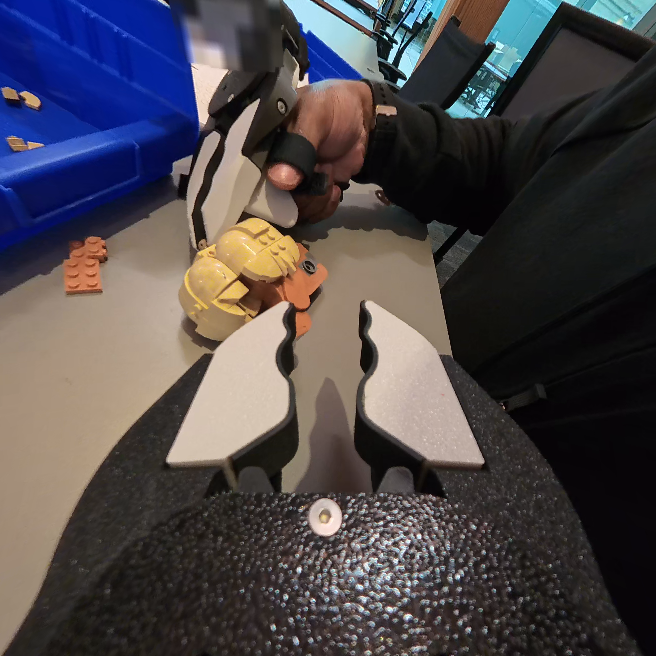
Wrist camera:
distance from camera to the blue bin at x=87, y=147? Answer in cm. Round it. 16 cm.
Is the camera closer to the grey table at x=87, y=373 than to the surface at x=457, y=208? Yes.
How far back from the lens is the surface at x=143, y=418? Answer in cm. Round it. 7 cm.
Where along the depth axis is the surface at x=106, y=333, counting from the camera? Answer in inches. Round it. 6 in.
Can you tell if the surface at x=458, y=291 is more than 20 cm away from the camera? Yes.
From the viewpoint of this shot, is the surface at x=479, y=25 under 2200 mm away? Yes.
